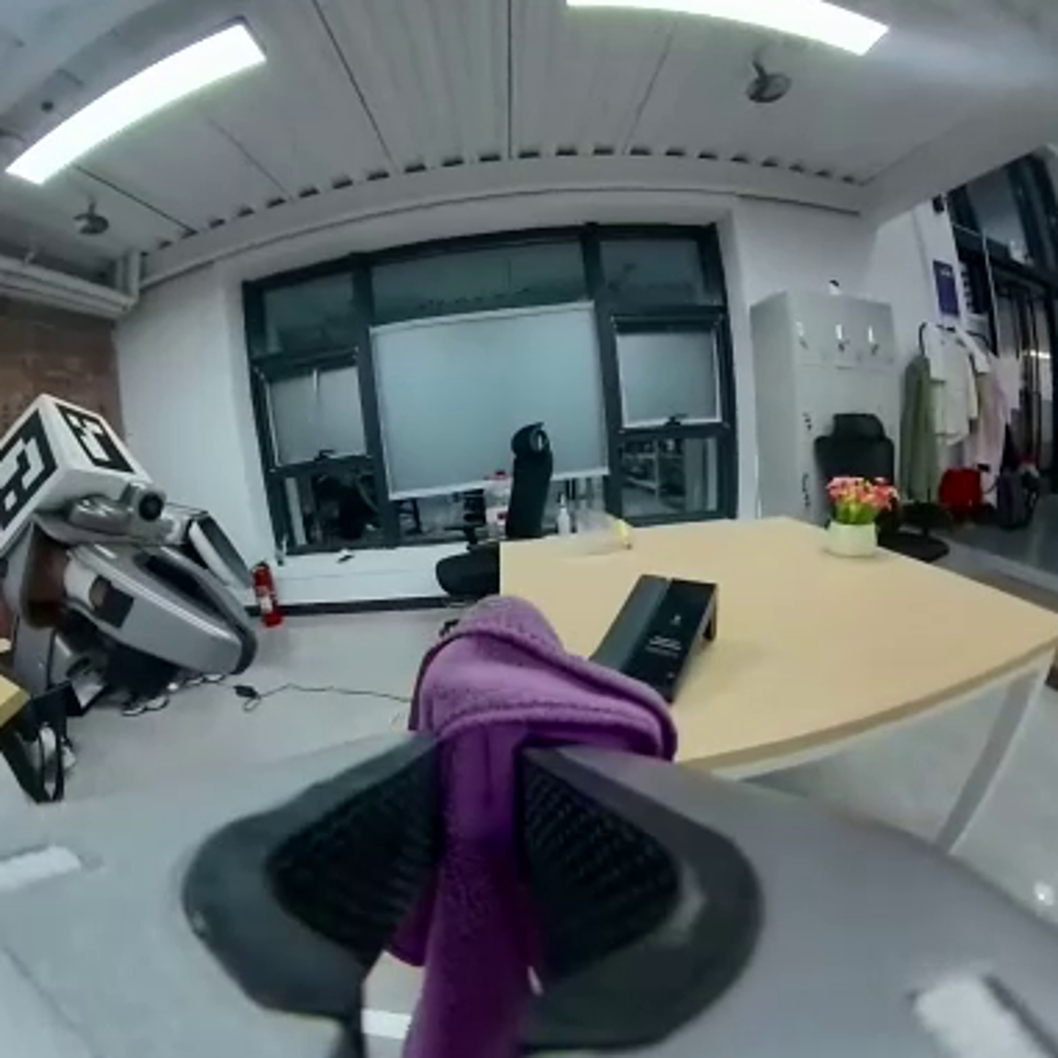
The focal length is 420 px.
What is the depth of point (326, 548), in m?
2.917
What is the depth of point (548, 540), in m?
1.283
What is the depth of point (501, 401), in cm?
270.7
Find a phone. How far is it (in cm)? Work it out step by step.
Position in the image: (653, 623)
Endpoints: (624, 605), (699, 648)
Size in pixels = sqrt((699 - 624)^2 + (648 - 605)^2) = 86 px
Physical size ≈ 10.7 cm
Depth = focal length * physical size / size in pixels = 420 * 10.7 / 86 = 52.3 cm
